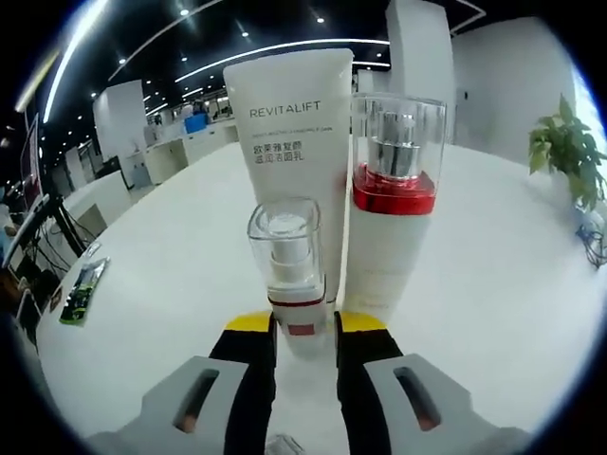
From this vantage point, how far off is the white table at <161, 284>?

Approx. 196 millimetres.

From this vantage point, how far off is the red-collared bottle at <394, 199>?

Approx. 74 millimetres.

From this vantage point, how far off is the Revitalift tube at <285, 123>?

Approx. 77 millimetres.

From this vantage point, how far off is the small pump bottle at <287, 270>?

Approx. 80 millimetres.

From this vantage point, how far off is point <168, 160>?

Approx. 2863 millimetres.

